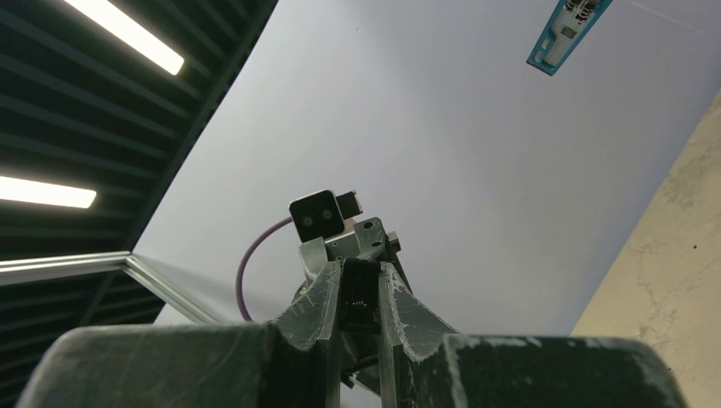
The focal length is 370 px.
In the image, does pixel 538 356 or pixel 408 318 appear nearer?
pixel 538 356

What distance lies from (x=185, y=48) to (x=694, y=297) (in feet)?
9.331

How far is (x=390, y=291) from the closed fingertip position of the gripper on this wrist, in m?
0.043

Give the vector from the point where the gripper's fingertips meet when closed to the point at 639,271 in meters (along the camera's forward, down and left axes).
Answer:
(0.438, 0.074, -0.439)

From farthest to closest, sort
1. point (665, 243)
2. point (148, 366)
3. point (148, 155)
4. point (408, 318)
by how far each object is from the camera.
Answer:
point (148, 155), point (665, 243), point (408, 318), point (148, 366)

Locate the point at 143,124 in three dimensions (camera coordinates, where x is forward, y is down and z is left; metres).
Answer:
(2.482, -0.574, 1.520)

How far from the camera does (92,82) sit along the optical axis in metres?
2.102

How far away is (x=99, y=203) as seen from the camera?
2472 mm

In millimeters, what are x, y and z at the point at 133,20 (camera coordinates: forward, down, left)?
(1858, -959, 1190)

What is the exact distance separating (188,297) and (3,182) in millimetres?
1846

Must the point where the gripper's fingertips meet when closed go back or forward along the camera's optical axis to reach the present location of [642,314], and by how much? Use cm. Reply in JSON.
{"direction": "forward", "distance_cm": 37.5}

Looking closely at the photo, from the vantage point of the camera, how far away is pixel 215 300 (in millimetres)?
851

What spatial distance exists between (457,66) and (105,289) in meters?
3.234

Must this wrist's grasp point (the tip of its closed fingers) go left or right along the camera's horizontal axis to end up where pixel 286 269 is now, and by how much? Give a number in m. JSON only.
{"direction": "left", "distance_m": 0.178}

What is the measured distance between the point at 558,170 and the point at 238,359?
81.0 centimetres

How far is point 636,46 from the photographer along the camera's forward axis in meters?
0.718

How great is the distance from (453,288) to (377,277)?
67.9 centimetres

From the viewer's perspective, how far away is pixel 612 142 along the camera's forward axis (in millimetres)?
717

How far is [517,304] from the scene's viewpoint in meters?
0.737

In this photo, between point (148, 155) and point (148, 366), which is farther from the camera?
point (148, 155)

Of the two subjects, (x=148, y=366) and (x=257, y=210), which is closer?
(x=148, y=366)

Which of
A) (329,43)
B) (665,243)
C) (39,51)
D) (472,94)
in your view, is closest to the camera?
(665,243)

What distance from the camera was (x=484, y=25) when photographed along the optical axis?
30.42 inches

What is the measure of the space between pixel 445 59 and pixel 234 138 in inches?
19.98

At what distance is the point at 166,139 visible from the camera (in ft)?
8.982

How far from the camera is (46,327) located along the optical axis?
263.7 cm

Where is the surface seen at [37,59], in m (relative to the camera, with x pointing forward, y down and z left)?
(1.843, -0.753, 1.664)
